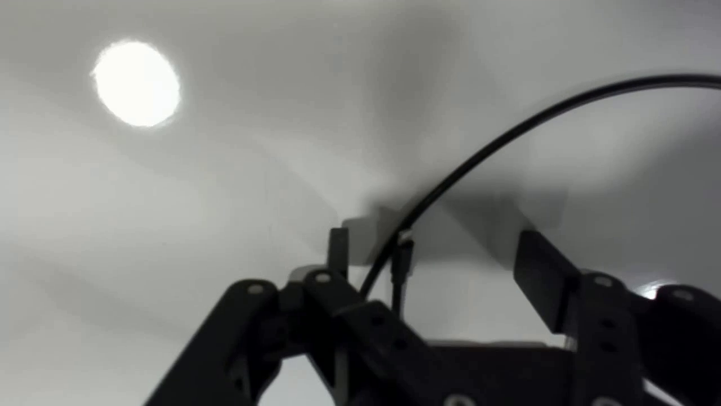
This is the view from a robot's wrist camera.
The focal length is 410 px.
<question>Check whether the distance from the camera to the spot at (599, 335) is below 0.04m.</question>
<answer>no</answer>
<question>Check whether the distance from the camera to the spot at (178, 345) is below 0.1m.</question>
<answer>no</answer>
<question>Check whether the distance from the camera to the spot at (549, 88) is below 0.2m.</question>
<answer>yes</answer>
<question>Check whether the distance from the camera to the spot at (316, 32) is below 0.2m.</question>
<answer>yes</answer>
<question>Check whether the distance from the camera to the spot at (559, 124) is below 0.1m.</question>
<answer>no</answer>
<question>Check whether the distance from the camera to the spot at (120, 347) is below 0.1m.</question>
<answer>no</answer>
